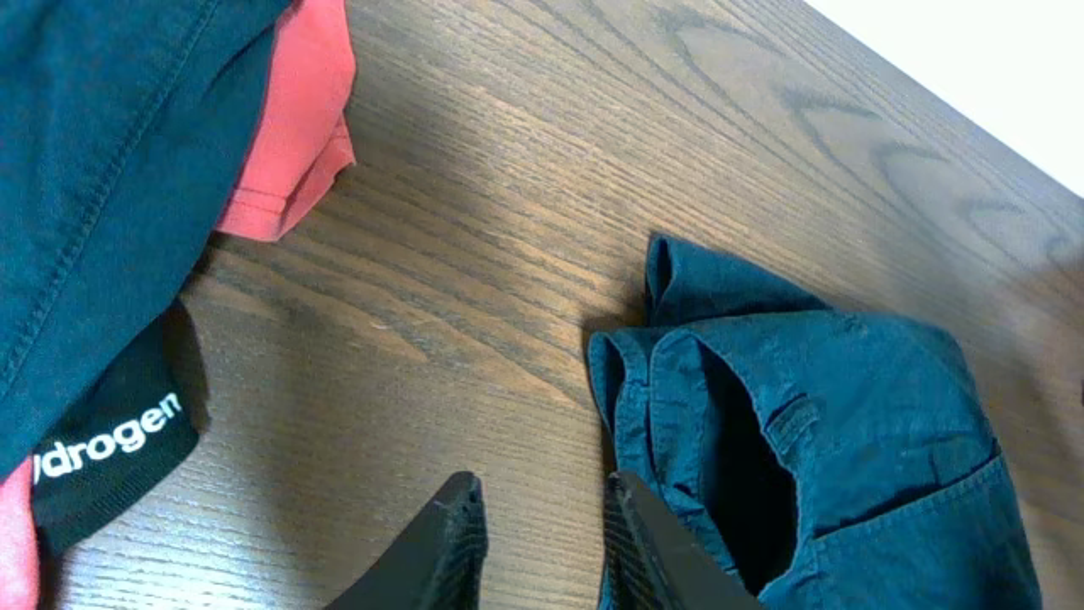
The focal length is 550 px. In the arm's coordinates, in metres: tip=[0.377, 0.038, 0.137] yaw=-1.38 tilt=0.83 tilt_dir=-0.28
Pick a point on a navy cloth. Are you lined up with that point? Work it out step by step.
Navy cloth: at (132, 75)
Where the gripper would land if lowered straight down: (383, 472)
Offset right in the image ≈ -0.097 m
Offset up in the image ≈ 0.124 m
Image right, in the arm's axes = (cos(yaw), sin(yaw)) = (cos(-1.38), sin(-1.38)) = (0.190, -0.982)
Image up, in the arm's axes = (-sin(yaw), cos(yaw)) = (0.982, 0.190)
Move = offset right × image right + offset up × image up = -0.097 × (0.190, -0.982) + 0.124 × (0.982, 0.190) = (0.103, 0.119) m
Target = tip + move = (0.377, 0.038) + (0.103, 0.119) = (0.480, 0.157) m
Distance to move = √(0.103² + 0.119²) = 0.157 m
Lined up (within 0.02 m)? 0.157 ≥ 0.02, so no
